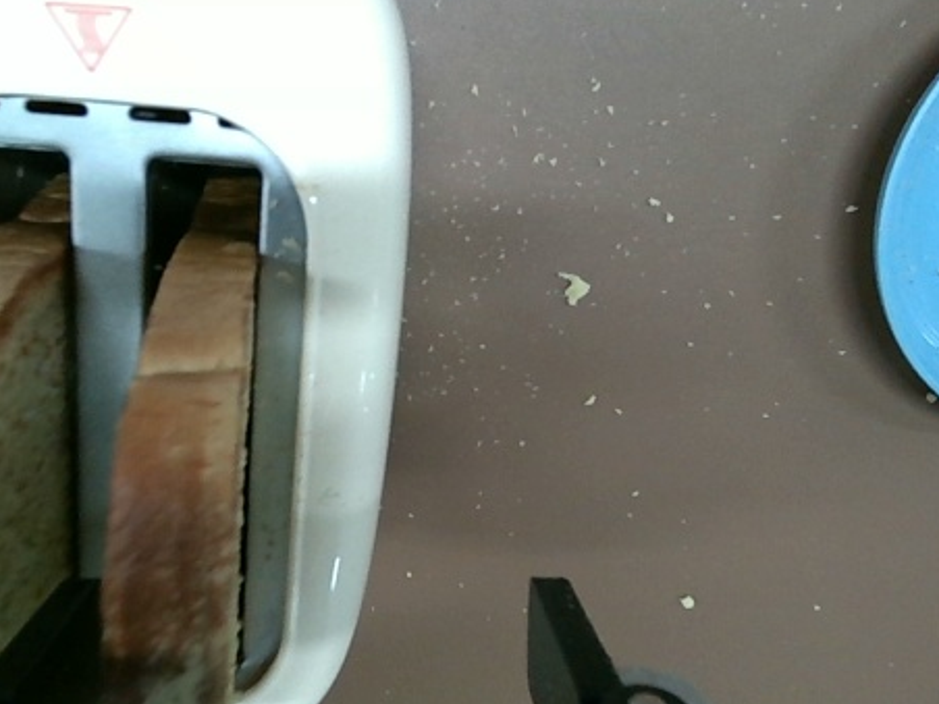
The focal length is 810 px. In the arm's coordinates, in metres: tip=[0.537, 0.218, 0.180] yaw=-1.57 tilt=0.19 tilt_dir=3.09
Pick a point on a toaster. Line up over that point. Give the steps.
Toaster: pixel (320, 40)
Spot straight below the gripper: (325, 527)
Offset right in the picture ≈ 0.002 m
Offset up in the picture ≈ 0.110 m
Picture right, in the arm's axes = (cos(yaw), sin(yaw)) = (cos(-1.57), sin(-1.57)) = (0.001, -1.000)
Picture up, in the arm's axes = (-sin(yaw), cos(yaw)) = (1.000, 0.001)
Move = offset right × picture right + offset up × picture up = 0.002 × (0.001, -1.000) + 0.110 × (1.000, 0.001) = (0.110, -0.002) m
Goal = tip + move = (0.537, 0.218) + (0.110, -0.002) = (0.647, 0.216) m
Length of the move = √(0.110² + (-0.002)²) = 0.110 m
Lined up before the move (within 0.02 m)? 0.110 ≥ 0.02, so no
